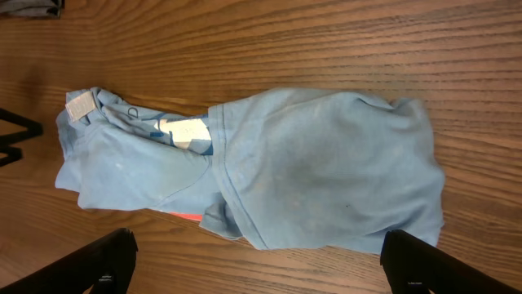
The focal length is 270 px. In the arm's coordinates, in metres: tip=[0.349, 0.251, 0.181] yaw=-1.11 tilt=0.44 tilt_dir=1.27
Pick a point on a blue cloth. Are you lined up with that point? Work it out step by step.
Blue cloth: at (320, 175)
Where the gripper would land: (314, 163)
Error right in the image ≈ 0.005 m
Error up in the image ≈ -0.012 m
Image right, in the arm's axes = (cos(yaw), sin(yaw)) = (cos(-1.11), sin(-1.11)) = (0.445, -0.896)
Image up, in the arm's axes = (-sin(yaw), cos(yaw)) = (0.896, 0.445)
Move = error right × image right + error up × image up = 0.005 × (0.445, -0.896) + (-0.012) × (0.896, 0.445) = (-0.009, -0.010) m
Goal = tip + move = (0.349, 0.251) + (-0.009, -0.010) = (0.340, 0.241) m
Length of the move = √((-0.009)² + (-0.010)²) = 0.013 m
Lined up (within 0.02 m)? 0.013 < 0.02, so yes
